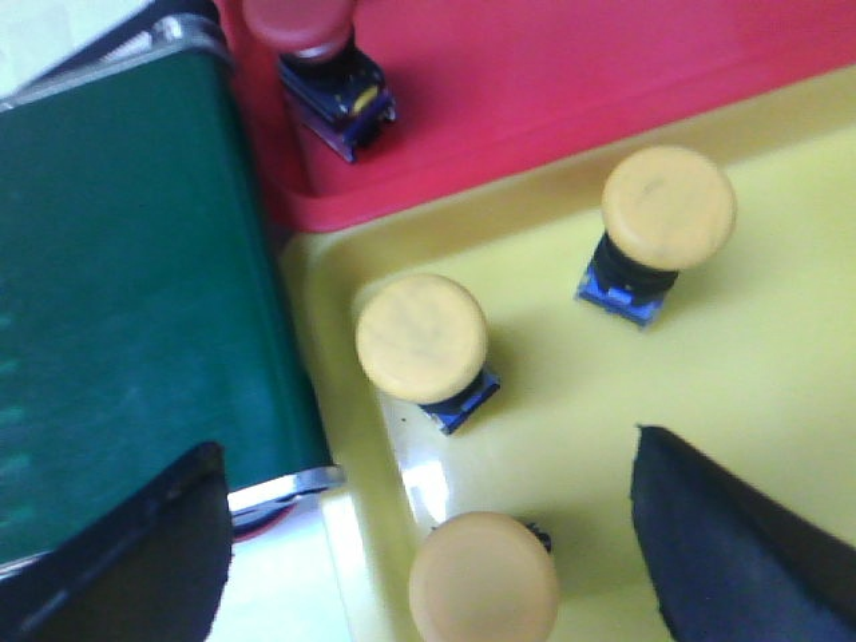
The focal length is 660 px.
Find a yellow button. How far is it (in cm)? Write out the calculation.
Location: (670, 203)
Edges: (602, 207), (734, 207)
Span in pixels = 734 − 602 = 132 px
Actual span ≈ 3.7 cm
Depth = focal length × actual span / span in pixels = 660 × 3.7 / 132 = 18.5 cm
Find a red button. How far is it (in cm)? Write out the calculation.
Location: (313, 27)
Edges: (250, 29), (351, 29)
Span in pixels = 351 − 250 = 101 px
Actual span ≈ 3.3 cm
Depth = focal length × actual span / span in pixels = 660 × 3.3 / 101 = 21.6 cm
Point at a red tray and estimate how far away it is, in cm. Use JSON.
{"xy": [506, 86], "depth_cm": 29.0}
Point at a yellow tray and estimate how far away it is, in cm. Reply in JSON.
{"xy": [744, 367], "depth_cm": 25.0}
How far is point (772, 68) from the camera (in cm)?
25.0
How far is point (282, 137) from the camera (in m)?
0.283
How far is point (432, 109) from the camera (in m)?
0.291
